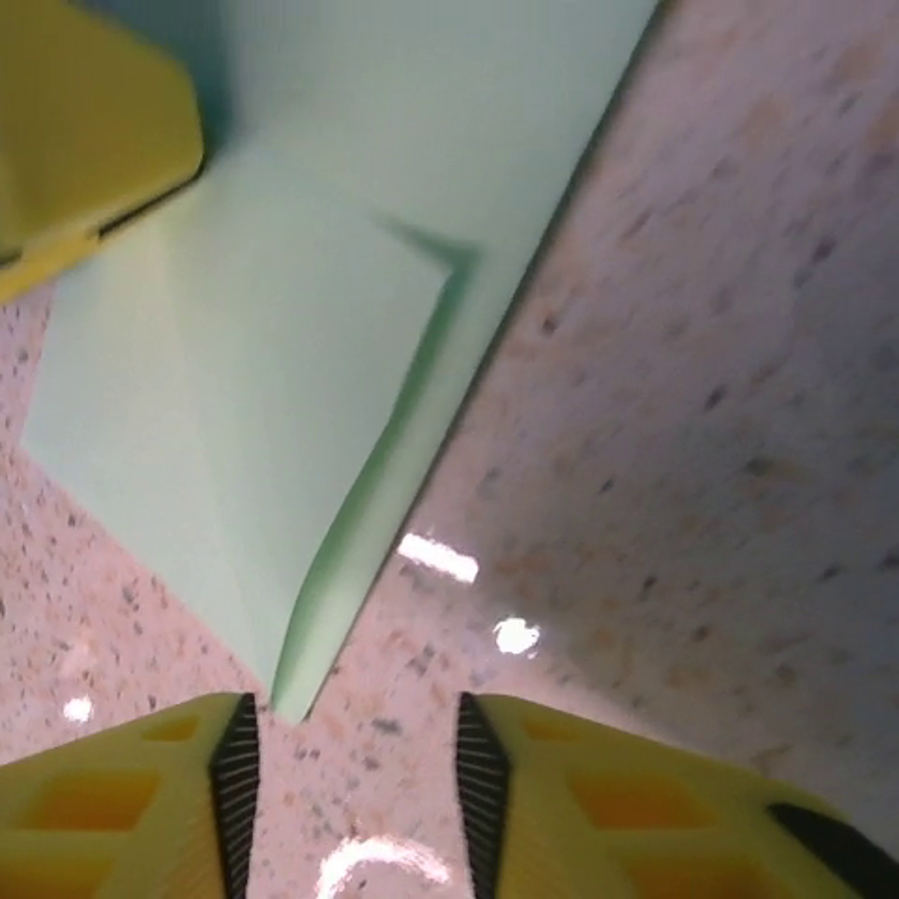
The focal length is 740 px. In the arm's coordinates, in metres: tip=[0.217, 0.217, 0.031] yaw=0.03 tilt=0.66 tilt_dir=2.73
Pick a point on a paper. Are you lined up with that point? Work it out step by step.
Paper: pixel (225, 360)
Spot straight below the gripper: (454, 652)
Error right in the image ≈ -0.046 m
Error up in the image ≈ 0.043 m
Image right, in the arm's axes = (cos(yaw), sin(yaw)) = (cos(0.03), sin(0.03)) = (1.000, 0.030)
Image up, in the arm's axes = (-sin(yaw), cos(yaw)) = (-0.030, 1.000)
Move = error right × image right + error up × image up = -0.046 × (1.000, 0.030) + 0.043 × (-0.030, 1.000) = (-0.047, 0.042) m
New position = tip + move = (0.217, 0.217) + (-0.047, 0.042) = (0.170, 0.259) m
Length of the move = √((-0.047)² + 0.042²) = 0.063 m
Lined up (within 0.02 m)? 0.063 ≥ 0.02, so no
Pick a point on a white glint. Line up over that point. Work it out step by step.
White glint: pixel (429, 553)
Spot straight below the gripper: (454, 652)
Error right in the image ≈ -0.005 m
Error up in the image ≈ 0.015 m
Image right, in the arm's axes = (cos(yaw), sin(yaw)) = (cos(0.03), sin(0.03)) = (1.000, 0.030)
Image up, in the arm's axes = (-sin(yaw), cos(yaw)) = (-0.030, 1.000)
Move = error right × image right + error up × image up = -0.005 × (1.000, 0.030) + 0.015 × (-0.030, 1.000) = (-0.005, 0.015) m
New position = tip + move = (0.217, 0.217) + (-0.005, 0.015) = (0.212, 0.232) m
Length of the move = √((-0.005)² + 0.015²) = 0.016 m
Lined up before the move (within 0.02 m)? 0.016 < 0.02, so yes
